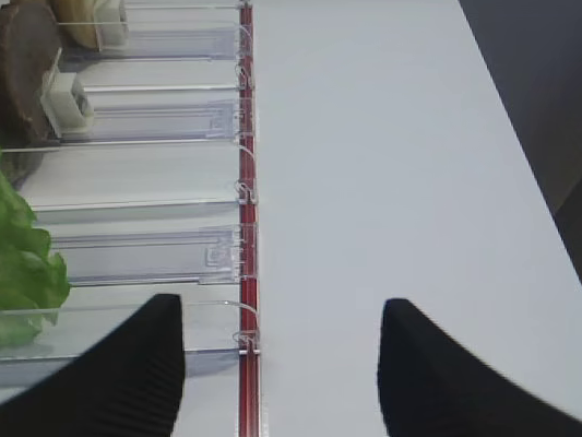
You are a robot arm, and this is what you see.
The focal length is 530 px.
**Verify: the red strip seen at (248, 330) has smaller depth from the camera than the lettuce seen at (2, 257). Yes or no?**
no

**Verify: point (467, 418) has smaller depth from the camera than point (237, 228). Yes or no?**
yes

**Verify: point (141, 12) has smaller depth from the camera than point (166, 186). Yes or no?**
no

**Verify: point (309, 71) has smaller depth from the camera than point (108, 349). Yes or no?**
no

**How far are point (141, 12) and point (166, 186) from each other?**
20.4 cm

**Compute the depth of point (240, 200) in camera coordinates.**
35.5 cm

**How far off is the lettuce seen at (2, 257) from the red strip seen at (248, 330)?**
13.0 cm

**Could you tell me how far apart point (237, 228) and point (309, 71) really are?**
16.4 cm

